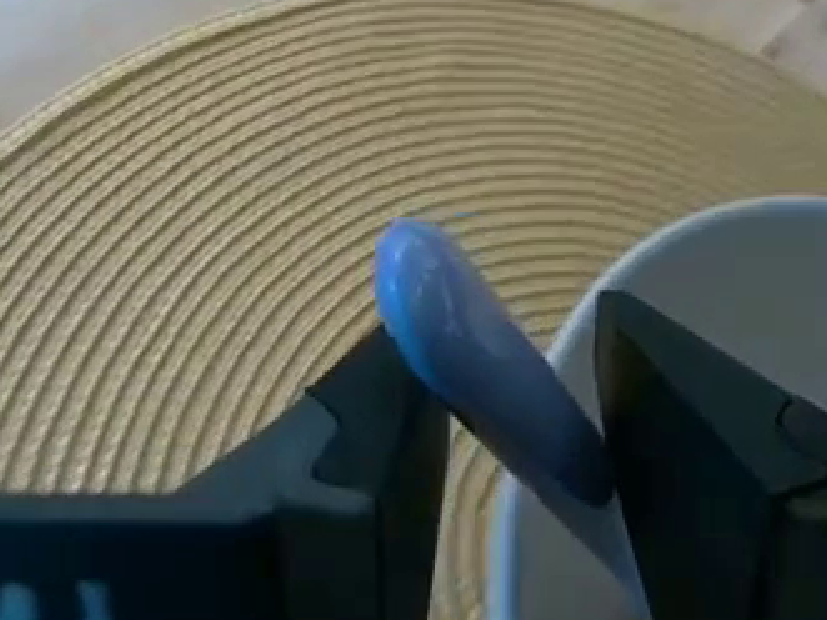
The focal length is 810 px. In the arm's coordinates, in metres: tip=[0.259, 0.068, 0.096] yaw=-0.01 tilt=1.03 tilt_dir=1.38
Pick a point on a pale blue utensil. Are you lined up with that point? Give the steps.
Pale blue utensil: pixel (468, 351)
Going straight down, the gripper lands at: (374, 545)
Gap right in the picture ~ -0.017 m (measured parallel to the ground, though from here the point appears right of the landing spot)
Gap up in the picture ~ -0.016 m (measured parallel to the ground, though from here the point appears above the landing spot)
Picture right, in the arm's axes = (cos(yaw), sin(yaw)) = (cos(-0.01), sin(-0.01)) = (1.000, -0.010)
Picture up, in the arm's axes = (-sin(yaw), cos(yaw)) = (0.010, 1.000)
Move = gap right * picture right + gap up * picture up = -0.017 * (1.000, -0.010) + (-0.016) * (0.010, 1.000) = (-0.017, -0.016) m
Goal = tip + move = (0.259, 0.068) + (-0.017, -0.016) = (0.242, 0.052) m
Length of the move = sqrt((-0.017)**2 + (-0.016)**2) = 0.023 m
Lined up (within 0.02 m)? 0.023 >= 0.02, so no
